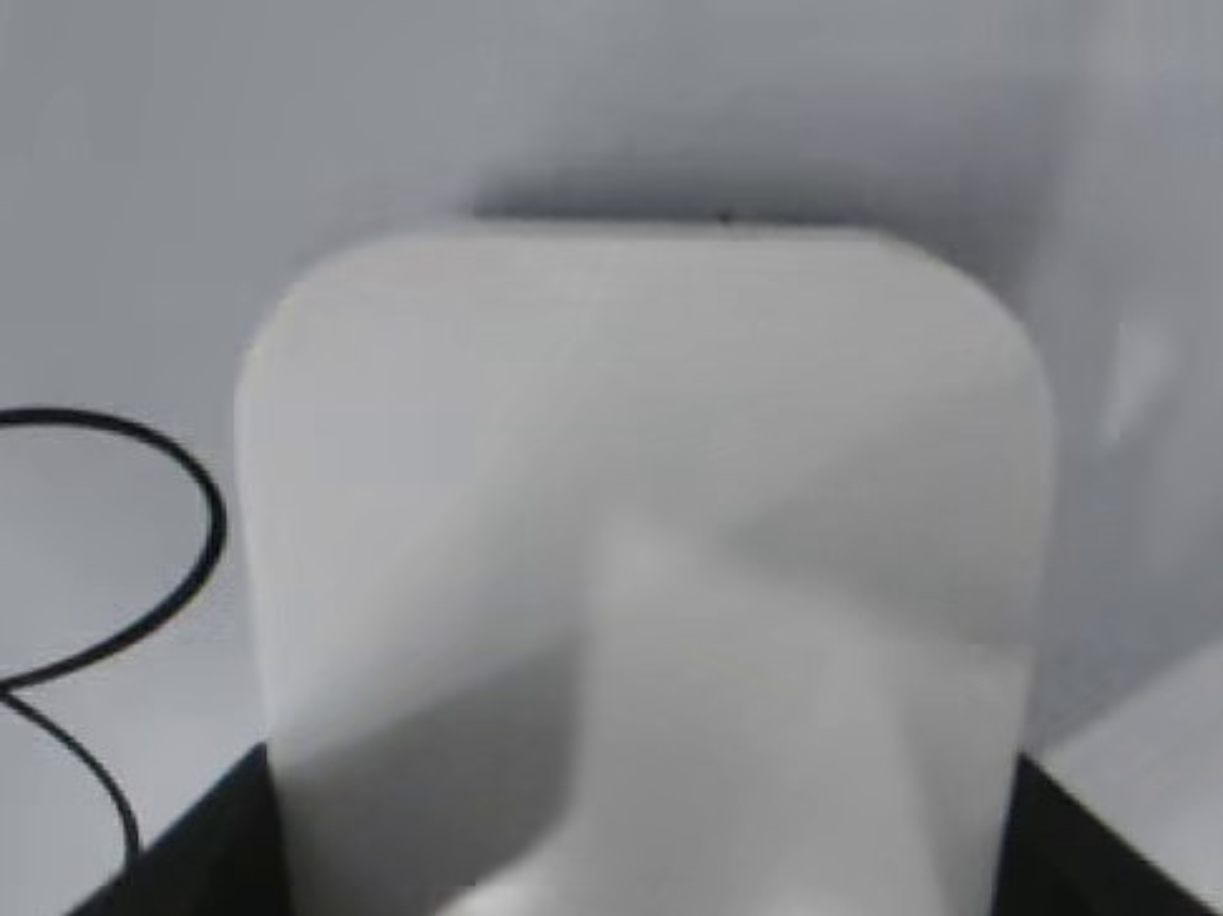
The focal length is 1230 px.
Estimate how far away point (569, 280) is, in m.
0.089
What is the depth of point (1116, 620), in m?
0.131
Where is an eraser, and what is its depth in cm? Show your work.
Pixel: (650, 655)
Opposite edges: (265, 715), (1022, 715)
Apparent span = 1022 - 265 = 757 px
True span ≈ 6.1 cm
Depth = focal length · true span / apparent span = 1230 · 6.1 / 757 = 9.9 cm
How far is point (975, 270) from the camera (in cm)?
11.6
